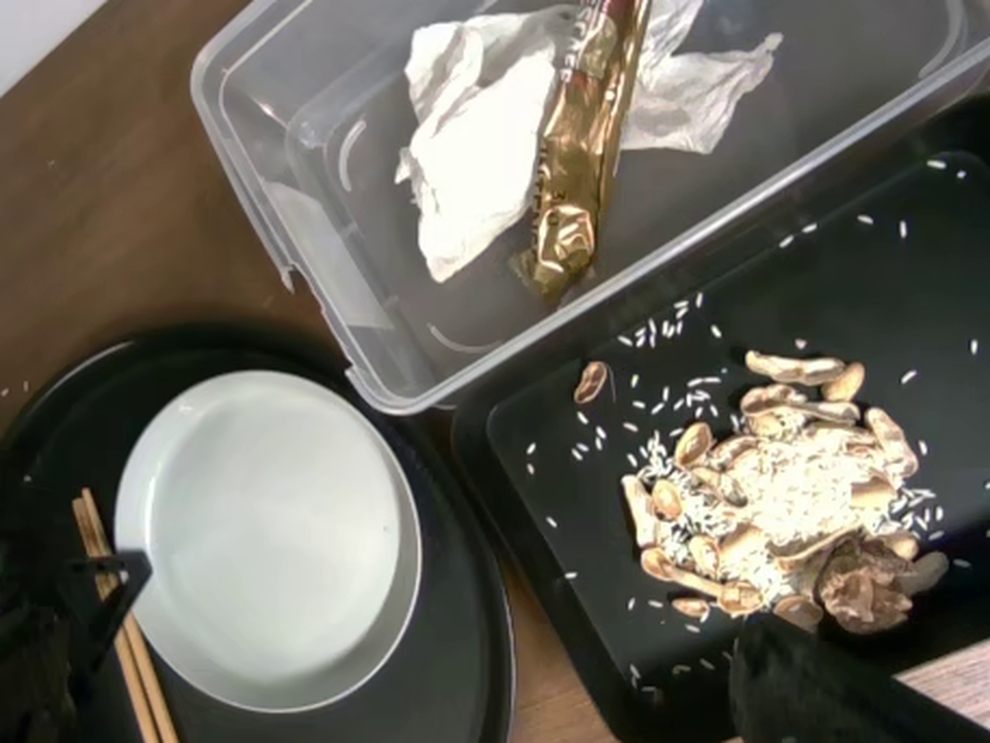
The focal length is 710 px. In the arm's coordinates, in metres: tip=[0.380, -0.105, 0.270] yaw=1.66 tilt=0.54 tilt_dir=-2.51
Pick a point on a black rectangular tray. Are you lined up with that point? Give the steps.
Black rectangular tray: pixel (822, 284)
Spot straight below the gripper: (559, 473)
Gap right in the image ≈ 0.118 m
Gap up in the image ≈ 0.090 m
Image right, in the arm's axes = (cos(yaw), sin(yaw)) = (cos(1.66), sin(1.66)) = (-0.089, 0.996)
Image up, in the arm's axes = (-sin(yaw), cos(yaw)) = (-0.996, -0.089)
Move = gap right × image right + gap up × image up = 0.118 × (-0.089, 0.996) + 0.090 × (-0.996, -0.089) = (-0.100, 0.110) m
New position = tip + move = (0.380, -0.105) + (-0.100, 0.110) = (0.280, 0.005) m
Distance to move = √((-0.100)² + 0.110²) = 0.149 m
Lined up (within 0.02 m)? 0.149 ≥ 0.02, so no
